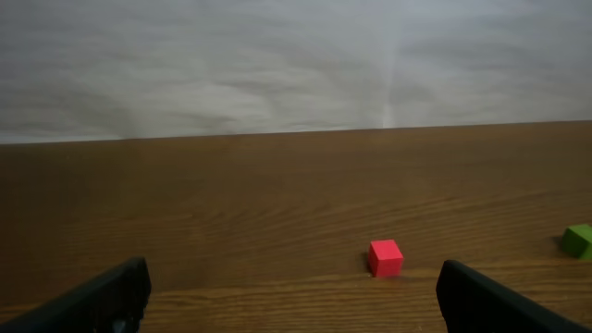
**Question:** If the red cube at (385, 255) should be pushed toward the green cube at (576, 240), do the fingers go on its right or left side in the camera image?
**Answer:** left

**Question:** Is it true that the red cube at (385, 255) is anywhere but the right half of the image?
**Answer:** no

